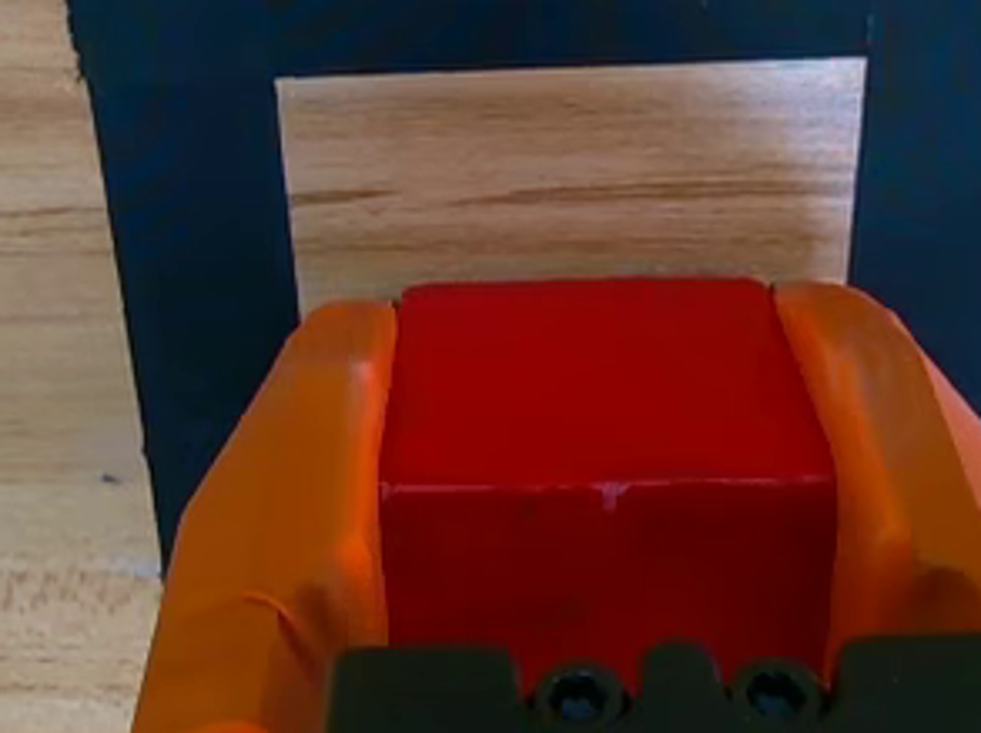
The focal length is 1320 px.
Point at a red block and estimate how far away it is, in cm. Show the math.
Location: (611, 480)
Edges: (384, 489), (832, 475)
Size in pixels = sqrt((832 - 384)**2 + (489 - 475)**2) = 448 px
Actual size ~ 3.8 cm
Distance from the camera = focal length * actual size / size in pixels = 1320 * 3.8 / 448 = 11.2 cm
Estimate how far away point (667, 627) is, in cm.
11.6
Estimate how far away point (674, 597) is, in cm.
11.5
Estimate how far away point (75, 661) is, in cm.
16.9
